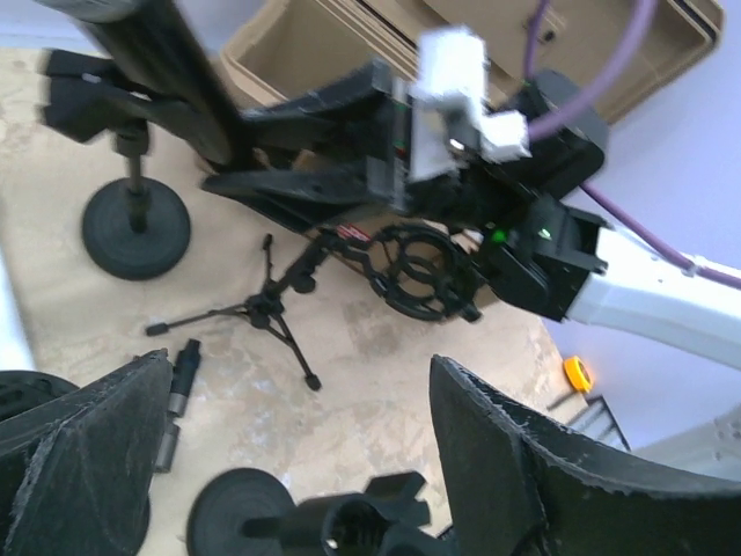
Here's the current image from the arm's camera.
Is the tool tip left of the microphone @ x=164, y=58?
(A) No
(B) Yes
(A)
What is the depth gap between the gripper fingertips and the microphone @ x=164, y=58, along the approach direction only?
(A) 6.3 cm
(B) 11.4 cm
(B)
